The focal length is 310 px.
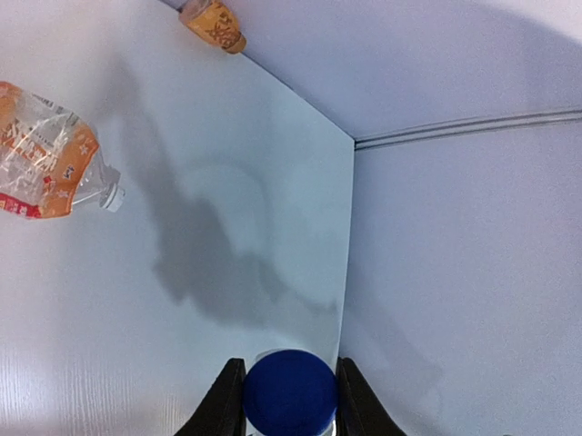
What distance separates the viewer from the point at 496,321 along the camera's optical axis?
548mm

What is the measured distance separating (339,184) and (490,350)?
536mm

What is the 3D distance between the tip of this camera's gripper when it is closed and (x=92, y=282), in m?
0.317

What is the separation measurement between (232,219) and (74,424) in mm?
383

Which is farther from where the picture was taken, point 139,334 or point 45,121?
point 139,334

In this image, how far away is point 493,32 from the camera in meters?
0.377

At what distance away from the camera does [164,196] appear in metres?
0.394

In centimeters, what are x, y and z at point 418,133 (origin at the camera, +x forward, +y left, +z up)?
(75.0, -34.3, 21.2)

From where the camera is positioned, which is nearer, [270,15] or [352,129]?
[270,15]

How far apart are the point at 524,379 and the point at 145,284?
2.463 feet

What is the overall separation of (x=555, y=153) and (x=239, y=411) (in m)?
0.802

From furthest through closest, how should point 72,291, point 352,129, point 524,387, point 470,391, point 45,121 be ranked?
point 352,129, point 470,391, point 524,387, point 72,291, point 45,121

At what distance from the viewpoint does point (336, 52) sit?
1.668 feet

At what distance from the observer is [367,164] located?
0.850 metres

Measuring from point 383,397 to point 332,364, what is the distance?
16.1cm

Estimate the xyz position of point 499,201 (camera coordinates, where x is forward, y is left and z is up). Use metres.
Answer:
(0.602, -0.487, 0.028)

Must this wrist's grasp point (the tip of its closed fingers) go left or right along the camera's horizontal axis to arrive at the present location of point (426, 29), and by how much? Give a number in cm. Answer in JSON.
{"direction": "right", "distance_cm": 22.6}

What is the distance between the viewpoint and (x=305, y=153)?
0.645m

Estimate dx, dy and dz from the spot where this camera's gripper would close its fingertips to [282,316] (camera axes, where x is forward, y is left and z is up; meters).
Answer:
(0.471, 0.012, -0.142)

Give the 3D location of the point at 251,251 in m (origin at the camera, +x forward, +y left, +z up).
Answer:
(0.515, 0.063, -0.063)

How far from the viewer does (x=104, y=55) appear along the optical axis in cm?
31.9

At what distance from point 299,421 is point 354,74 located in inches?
23.99

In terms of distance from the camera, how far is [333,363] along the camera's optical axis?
69.7cm

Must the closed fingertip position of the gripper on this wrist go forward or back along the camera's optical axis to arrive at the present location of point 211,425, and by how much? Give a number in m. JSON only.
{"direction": "back", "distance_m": 0.034}

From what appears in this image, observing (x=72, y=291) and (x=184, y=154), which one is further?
(x=184, y=154)

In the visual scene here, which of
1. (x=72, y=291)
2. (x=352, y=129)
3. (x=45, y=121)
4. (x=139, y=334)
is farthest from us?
(x=352, y=129)

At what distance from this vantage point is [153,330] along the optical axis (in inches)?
14.38
